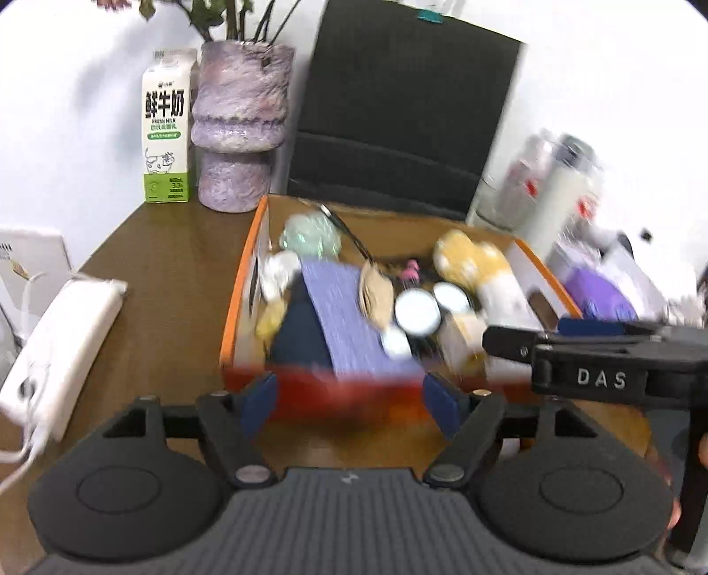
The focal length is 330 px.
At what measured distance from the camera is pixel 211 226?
39.7cm

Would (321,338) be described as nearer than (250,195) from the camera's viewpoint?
Yes

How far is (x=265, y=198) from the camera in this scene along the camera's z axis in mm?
324

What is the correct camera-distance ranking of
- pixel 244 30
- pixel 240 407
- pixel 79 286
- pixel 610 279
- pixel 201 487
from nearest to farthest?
pixel 201 487
pixel 240 407
pixel 79 286
pixel 244 30
pixel 610 279

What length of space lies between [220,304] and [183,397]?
105mm

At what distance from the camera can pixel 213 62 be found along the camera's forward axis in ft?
0.963

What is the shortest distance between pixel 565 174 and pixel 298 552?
1.642ft

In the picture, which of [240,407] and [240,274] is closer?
[240,407]

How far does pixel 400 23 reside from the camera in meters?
0.287

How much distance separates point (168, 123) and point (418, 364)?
429 mm

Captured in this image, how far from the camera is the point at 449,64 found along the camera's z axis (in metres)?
0.313

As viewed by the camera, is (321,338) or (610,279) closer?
(321,338)

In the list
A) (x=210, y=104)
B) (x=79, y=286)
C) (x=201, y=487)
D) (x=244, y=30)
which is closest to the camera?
(x=201, y=487)

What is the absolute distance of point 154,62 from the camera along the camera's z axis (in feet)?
0.992

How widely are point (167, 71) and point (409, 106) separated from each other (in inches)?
12.64

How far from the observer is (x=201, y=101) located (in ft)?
1.078

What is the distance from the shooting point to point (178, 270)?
321mm

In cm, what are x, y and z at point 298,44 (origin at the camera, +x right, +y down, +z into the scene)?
(-7.6, -35.1, 36.0)

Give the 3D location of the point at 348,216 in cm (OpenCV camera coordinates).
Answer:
(-0.4, -8.8, 35.5)

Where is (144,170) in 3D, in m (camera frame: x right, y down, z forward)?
(-0.300, -0.182, 0.384)

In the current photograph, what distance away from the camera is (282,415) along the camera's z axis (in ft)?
0.675

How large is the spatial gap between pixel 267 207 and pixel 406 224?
15.6 cm

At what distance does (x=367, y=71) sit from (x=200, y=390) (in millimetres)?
374
